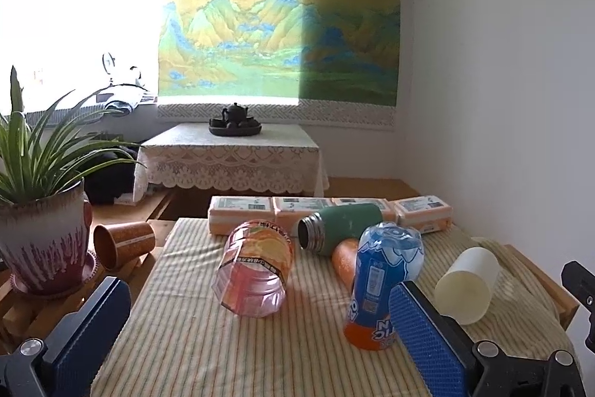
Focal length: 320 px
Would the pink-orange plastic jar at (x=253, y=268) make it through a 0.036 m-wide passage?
no
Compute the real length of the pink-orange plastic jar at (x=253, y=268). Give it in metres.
about 0.115 m
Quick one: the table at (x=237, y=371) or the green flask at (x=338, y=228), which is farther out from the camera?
the green flask
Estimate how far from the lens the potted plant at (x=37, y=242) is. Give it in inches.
about 12.0 in
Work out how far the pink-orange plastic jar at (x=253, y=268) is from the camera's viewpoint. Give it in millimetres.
about 315 mm
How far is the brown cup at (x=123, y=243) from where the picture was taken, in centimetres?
about 43.4 cm
